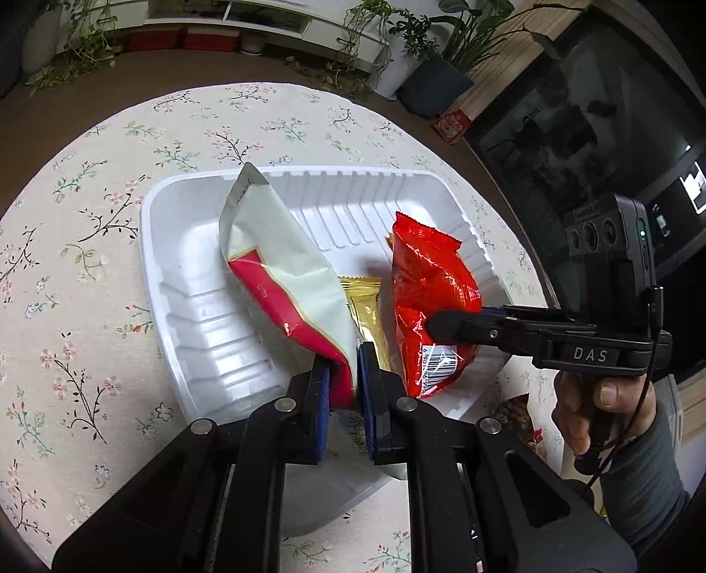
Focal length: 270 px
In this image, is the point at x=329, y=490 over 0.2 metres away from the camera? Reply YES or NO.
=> NO
